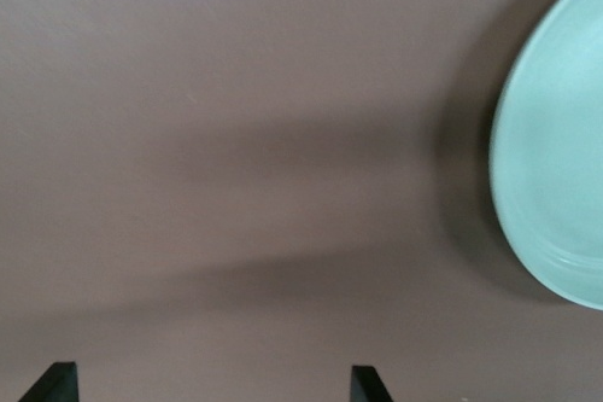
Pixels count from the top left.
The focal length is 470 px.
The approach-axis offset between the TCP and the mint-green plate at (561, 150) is 0.093 metres.
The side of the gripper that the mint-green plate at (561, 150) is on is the right.
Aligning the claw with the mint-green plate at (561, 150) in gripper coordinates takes 0.179 metres right and 0.079 metres up.
